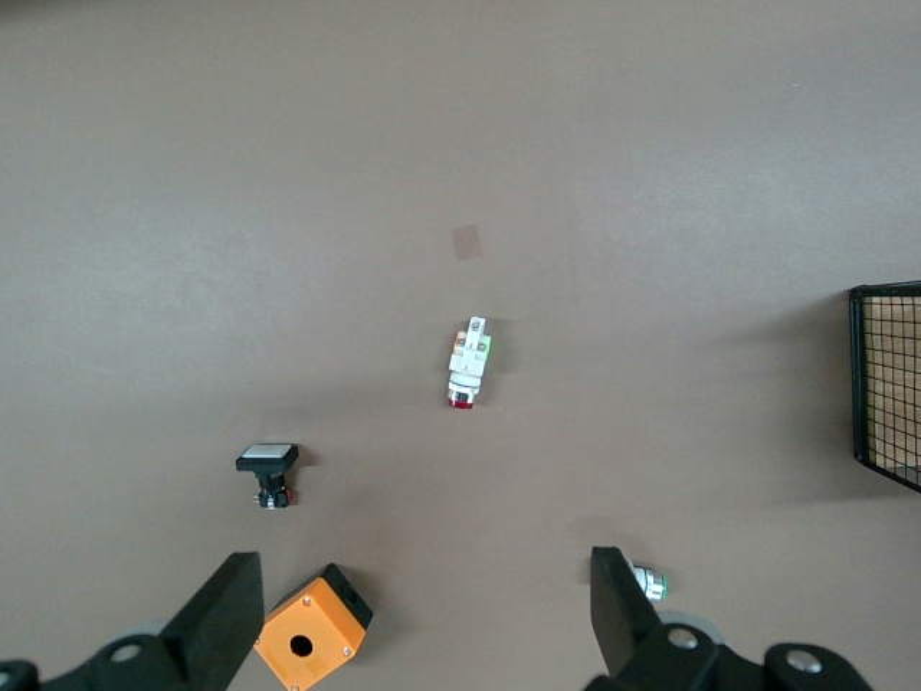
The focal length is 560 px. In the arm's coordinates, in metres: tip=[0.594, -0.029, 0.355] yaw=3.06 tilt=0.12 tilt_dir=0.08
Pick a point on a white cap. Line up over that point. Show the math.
White cap: pixel (269, 467)
Going straight down, the gripper lands at: (499, 375)
Error right in the image ~ -0.216 m
Error up in the image ~ -0.082 m
Image right, in the arm's axes = (cos(yaw), sin(yaw)) = (cos(3.06), sin(3.06)) = (-0.997, 0.082)
Image up, in the arm's axes = (-sin(yaw), cos(yaw)) = (-0.082, -0.997)
Move = error right * image right + error up * image up = -0.216 * (-0.997, 0.082) + (-0.082) * (-0.082, -0.997) = (0.222, 0.064) m
Goal = tip + move = (0.594, -0.029) + (0.222, 0.064) = (0.816, 0.035) m
Distance to move = sqrt(0.222**2 + 0.064**2) = 0.231 m
Lined up before the move (within 0.02 m)? 0.231 >= 0.02, so no
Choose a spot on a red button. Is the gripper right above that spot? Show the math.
Red button: pixel (468, 367)
Going straight down, the gripper lands at: (499, 375)
Error right in the image ~ -0.026 m
Error up in the image ~ 0.012 m
Image right, in the arm's axes = (cos(yaw), sin(yaw)) = (cos(3.06), sin(3.06)) = (-0.997, 0.082)
Image up, in the arm's axes = (-sin(yaw), cos(yaw)) = (-0.082, -0.997)
Move = error right * image right + error up * image up = -0.026 * (-0.997, 0.082) + 0.012 * (-0.082, -0.997) = (0.025, -0.014) m
Goal = tip + move = (0.594, -0.029) + (0.025, -0.014) = (0.619, -0.043) m
Distance to move = sqrt(0.025**2 + (-0.014)**2) = 0.029 m
Lined up (within 0.02 m)? 0.029 >= 0.02, so no
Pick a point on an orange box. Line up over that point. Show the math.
Orange box: pixel (305, 634)
Going straight down, the gripper lands at: (499, 375)
Error right in the image ~ -0.176 m
Error up in the image ~ -0.228 m
Image right, in the arm's axes = (cos(yaw), sin(yaw)) = (cos(3.06), sin(3.06)) = (-0.997, 0.082)
Image up, in the arm's axes = (-sin(yaw), cos(yaw)) = (-0.082, -0.997)
Move = error right * image right + error up * image up = -0.176 * (-0.997, 0.082) + (-0.228) * (-0.082, -0.997) = (0.194, 0.213) m
Goal = tip + move = (0.594, -0.029) + (0.194, 0.213) = (0.788, 0.184) m
Distance to move = sqrt(0.194**2 + 0.213**2) = 0.288 m
Lined up before the move (within 0.02 m)? 0.288 >= 0.02, so no
